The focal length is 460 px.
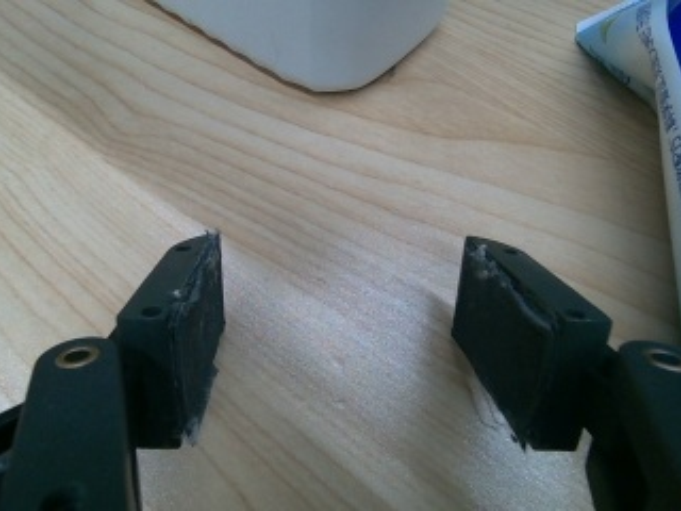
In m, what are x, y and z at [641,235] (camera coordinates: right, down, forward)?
(0.079, -0.005, 0.128)

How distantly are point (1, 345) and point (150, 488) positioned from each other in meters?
0.049

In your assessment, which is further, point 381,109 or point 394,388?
point 381,109

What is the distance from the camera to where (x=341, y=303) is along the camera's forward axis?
112mm

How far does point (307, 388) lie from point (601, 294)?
75mm

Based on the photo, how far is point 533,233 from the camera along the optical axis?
126 millimetres

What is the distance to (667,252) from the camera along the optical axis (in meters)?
0.126

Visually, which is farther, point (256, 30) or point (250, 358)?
point (256, 30)

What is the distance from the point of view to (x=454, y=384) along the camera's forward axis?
10.4cm

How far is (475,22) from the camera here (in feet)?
0.552

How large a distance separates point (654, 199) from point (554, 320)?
0.287 feet

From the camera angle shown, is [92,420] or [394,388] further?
[394,388]

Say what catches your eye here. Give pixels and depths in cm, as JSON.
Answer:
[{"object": "bin", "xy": [311, 35], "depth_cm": 12.3}]

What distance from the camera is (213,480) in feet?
0.298

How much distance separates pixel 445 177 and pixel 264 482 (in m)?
0.090

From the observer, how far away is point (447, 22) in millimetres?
167

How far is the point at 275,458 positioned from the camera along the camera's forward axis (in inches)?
3.69

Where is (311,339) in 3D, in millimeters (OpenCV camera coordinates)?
(-7, 19, 107)
